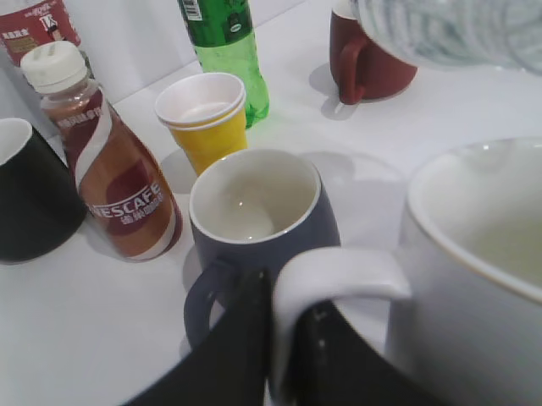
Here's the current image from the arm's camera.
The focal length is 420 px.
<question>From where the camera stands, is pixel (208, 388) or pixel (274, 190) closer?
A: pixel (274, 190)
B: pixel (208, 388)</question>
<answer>B</answer>
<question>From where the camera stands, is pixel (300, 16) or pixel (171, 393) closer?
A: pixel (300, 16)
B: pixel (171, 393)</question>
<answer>B</answer>
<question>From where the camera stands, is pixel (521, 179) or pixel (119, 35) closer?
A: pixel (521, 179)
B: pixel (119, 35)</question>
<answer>A</answer>
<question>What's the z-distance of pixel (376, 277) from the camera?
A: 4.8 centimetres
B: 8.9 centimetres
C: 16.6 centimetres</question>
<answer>B</answer>
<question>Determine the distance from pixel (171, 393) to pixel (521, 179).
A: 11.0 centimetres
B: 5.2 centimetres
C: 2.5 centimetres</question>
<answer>A</answer>
